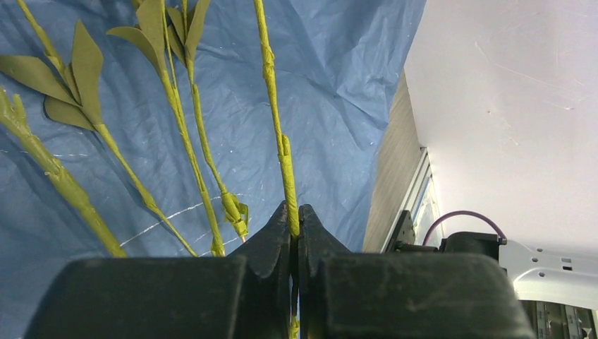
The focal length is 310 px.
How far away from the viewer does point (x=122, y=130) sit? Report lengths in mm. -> Approximately 168 mm
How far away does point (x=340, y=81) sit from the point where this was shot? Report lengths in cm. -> Approximately 29.3 cm
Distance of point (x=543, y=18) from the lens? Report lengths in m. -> Approximately 0.479 m
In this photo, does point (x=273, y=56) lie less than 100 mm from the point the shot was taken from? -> No
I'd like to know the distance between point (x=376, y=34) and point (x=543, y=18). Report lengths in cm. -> Approximately 38.7 cm
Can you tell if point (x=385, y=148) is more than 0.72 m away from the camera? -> No
